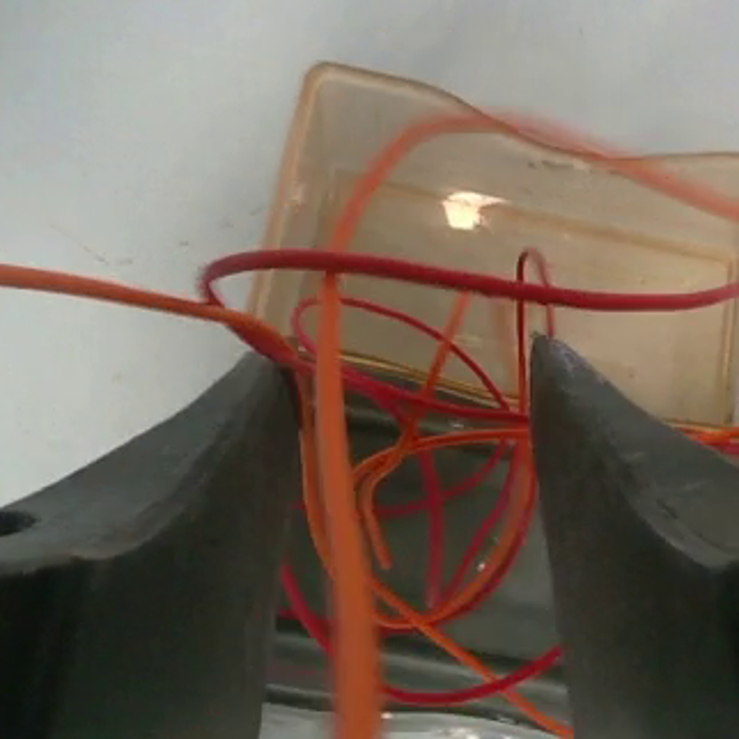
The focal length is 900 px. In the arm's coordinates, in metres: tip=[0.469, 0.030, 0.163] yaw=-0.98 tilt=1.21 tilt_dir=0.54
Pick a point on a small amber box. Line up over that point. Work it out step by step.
Small amber box: pixel (593, 196)
Where the gripper would land: (370, 442)
Offset right in the image ~ 0.072 m
Offset up in the image ~ 0.078 m
Image right, in the arm's axes = (cos(yaw), sin(yaw)) = (cos(-0.98), sin(-0.98)) = (0.557, -0.830)
Image up, in the arm's axes = (-sin(yaw), cos(yaw)) = (0.830, 0.557)
Move = offset right * image right + offset up * image up = 0.072 * (0.557, -0.830) + 0.078 * (0.830, 0.557) = (0.105, -0.016) m
Target = tip + move = (0.469, 0.030) + (0.105, -0.016) = (0.574, 0.014) m
Length of the move = sqrt(0.105**2 + (-0.016)**2) = 0.106 m
Lined up to begin with (within 0.02 m)? 0.106 >= 0.02, so no
